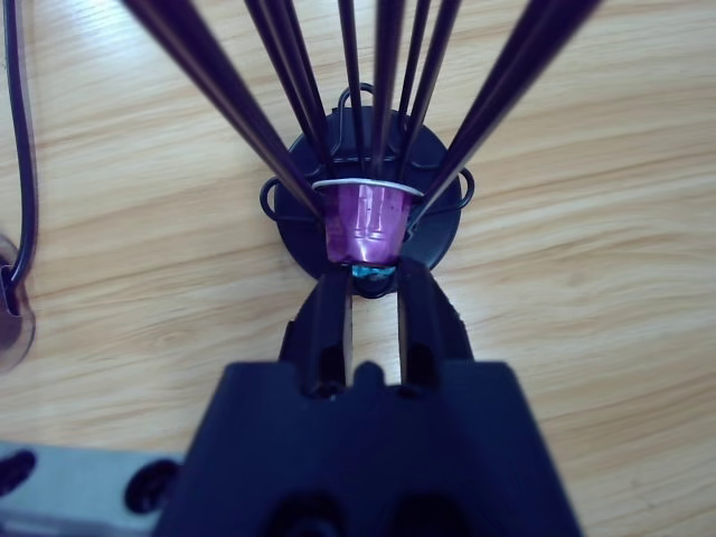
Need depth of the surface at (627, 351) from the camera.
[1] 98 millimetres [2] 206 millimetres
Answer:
[2] 206 millimetres
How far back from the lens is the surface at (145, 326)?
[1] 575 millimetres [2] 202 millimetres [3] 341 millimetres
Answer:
[2] 202 millimetres
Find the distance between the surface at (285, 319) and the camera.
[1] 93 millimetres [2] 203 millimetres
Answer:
[2] 203 millimetres
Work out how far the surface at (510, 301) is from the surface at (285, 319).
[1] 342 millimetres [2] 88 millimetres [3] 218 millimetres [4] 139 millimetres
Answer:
[4] 139 millimetres
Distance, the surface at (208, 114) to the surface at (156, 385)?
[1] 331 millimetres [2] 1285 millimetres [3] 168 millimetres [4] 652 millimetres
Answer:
[3] 168 millimetres
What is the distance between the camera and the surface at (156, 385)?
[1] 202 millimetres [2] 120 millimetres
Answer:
[1] 202 millimetres
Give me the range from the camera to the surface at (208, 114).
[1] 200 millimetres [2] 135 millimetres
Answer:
[1] 200 millimetres
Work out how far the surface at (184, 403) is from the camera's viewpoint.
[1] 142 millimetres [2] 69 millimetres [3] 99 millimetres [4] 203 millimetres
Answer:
[4] 203 millimetres
